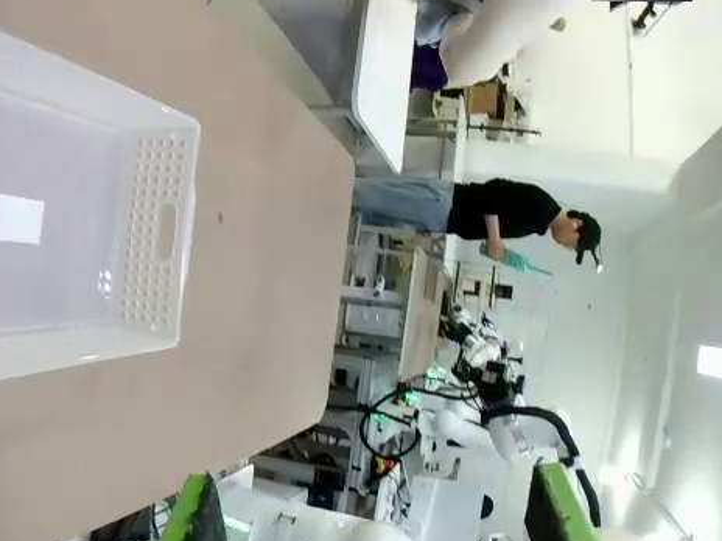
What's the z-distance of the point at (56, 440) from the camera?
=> 50 centimeters
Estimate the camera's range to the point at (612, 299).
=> 545 centimeters
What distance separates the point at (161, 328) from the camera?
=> 56 centimeters
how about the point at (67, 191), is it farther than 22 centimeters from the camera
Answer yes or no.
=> Yes
